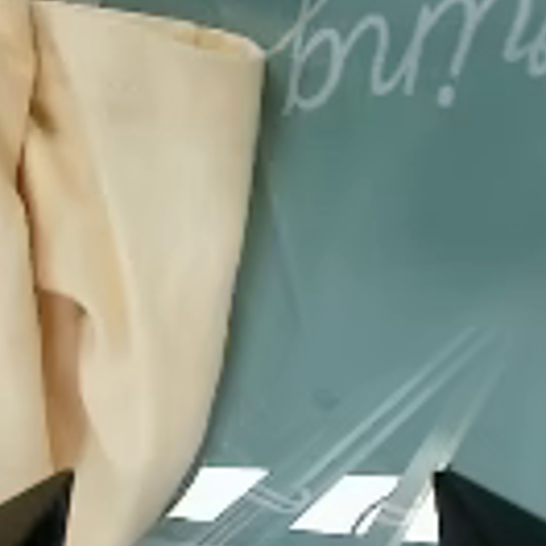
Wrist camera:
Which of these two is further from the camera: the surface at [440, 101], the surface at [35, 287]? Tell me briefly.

Farther: the surface at [35, 287]

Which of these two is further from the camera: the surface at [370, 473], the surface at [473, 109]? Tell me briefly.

Farther: the surface at [370, 473]

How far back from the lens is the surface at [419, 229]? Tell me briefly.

Roughly 20.8 cm from the viewpoint.

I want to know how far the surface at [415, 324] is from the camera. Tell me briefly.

21.8 cm.

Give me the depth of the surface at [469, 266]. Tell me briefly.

20.5 cm from the camera.

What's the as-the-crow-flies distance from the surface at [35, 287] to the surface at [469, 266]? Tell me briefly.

Best guess: 11.2 cm.

